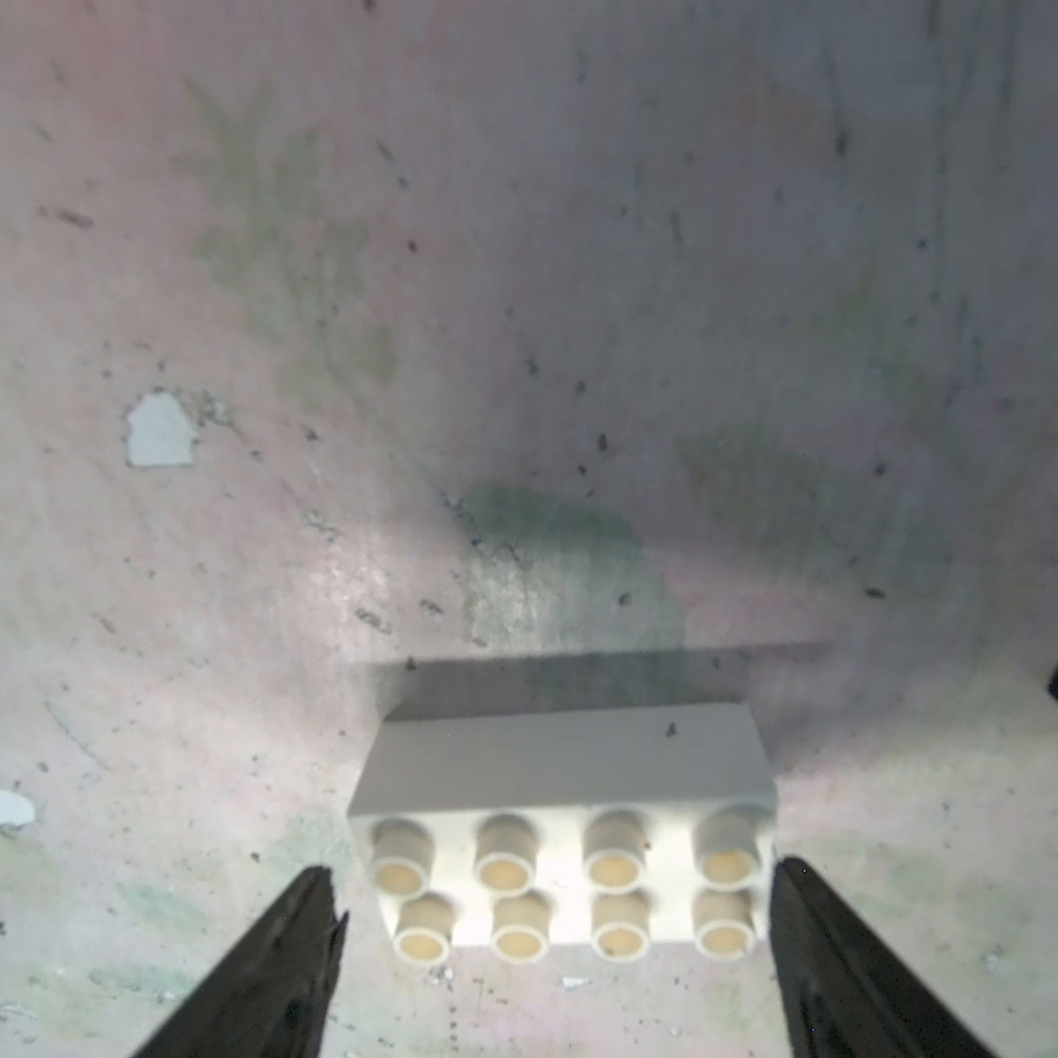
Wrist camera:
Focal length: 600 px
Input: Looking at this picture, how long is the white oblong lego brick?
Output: Somewhere around 2.5 in.
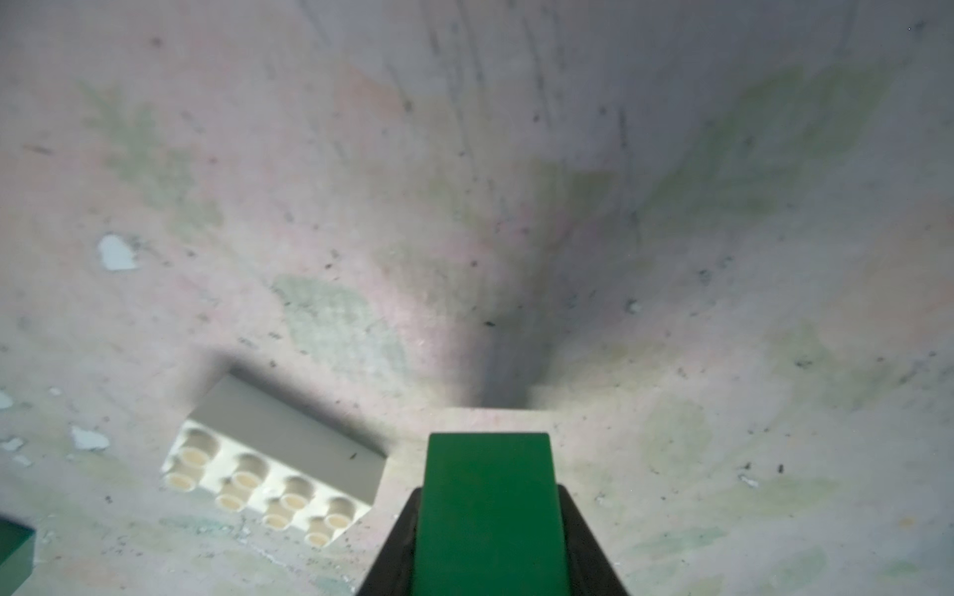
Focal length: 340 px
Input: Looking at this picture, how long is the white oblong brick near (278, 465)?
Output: Somewhere around 2.5 in.
